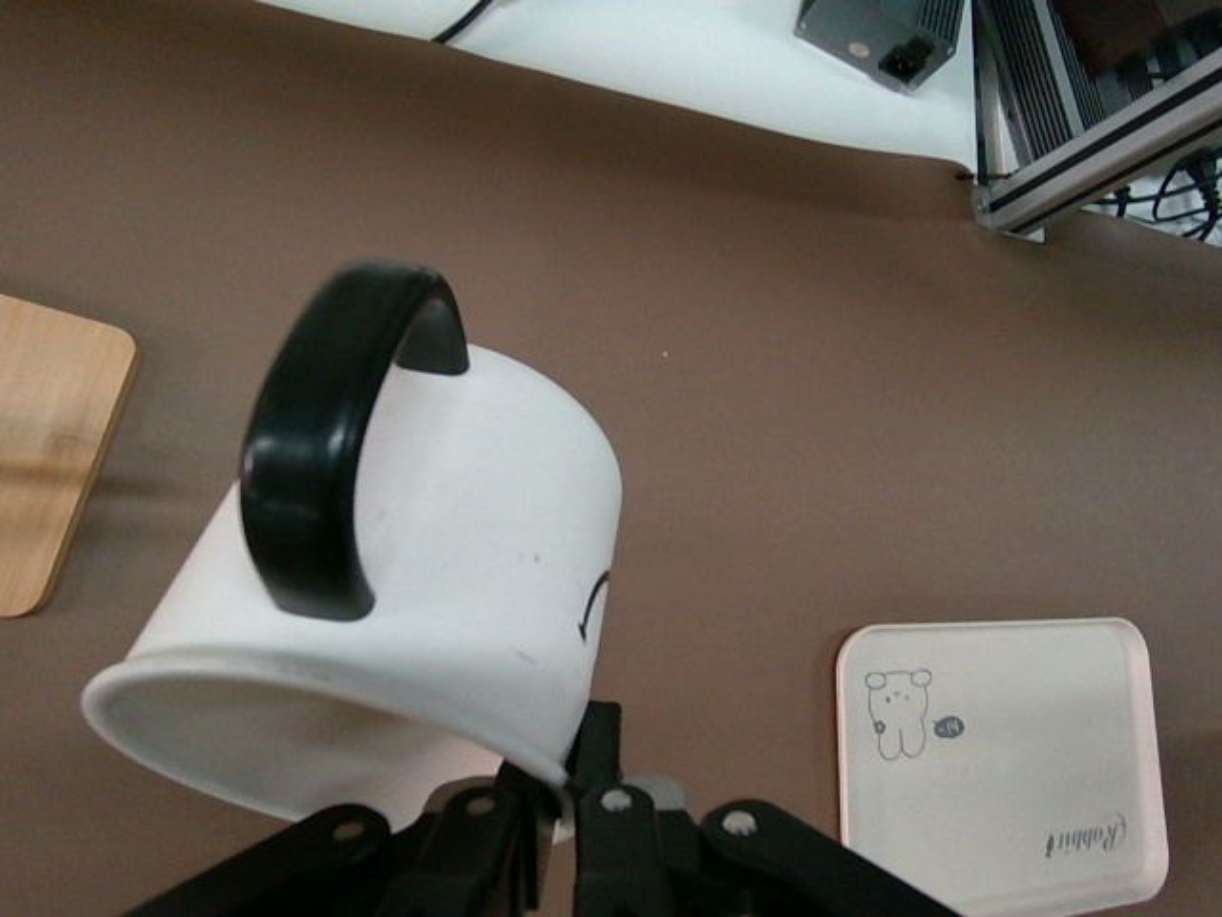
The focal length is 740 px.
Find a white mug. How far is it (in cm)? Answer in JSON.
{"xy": [375, 629], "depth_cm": 12.2}
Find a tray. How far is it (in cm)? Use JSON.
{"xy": [1003, 788], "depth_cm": 56.0}
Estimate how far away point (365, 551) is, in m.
0.129
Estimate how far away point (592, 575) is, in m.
0.160
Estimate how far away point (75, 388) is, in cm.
39.4
